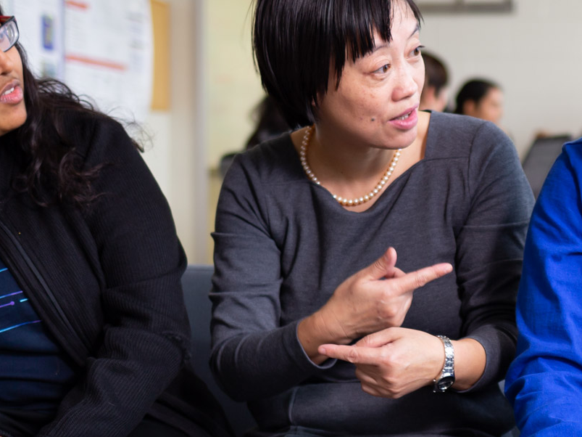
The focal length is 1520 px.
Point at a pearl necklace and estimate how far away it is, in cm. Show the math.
Pixel: (333, 194)
Opposite edges: (301, 158), (385, 186)
Size in pixels = √((385 - 301)² + (186 - 158)²) = 89 px
Actual size ≈ 11.3 cm
Distance from the camera = focal length × actual size / size in pixels = 1520 × 11.3 / 89 = 193.0 cm
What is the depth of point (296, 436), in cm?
185.6
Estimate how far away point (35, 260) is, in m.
1.849
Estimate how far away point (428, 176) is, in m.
1.898
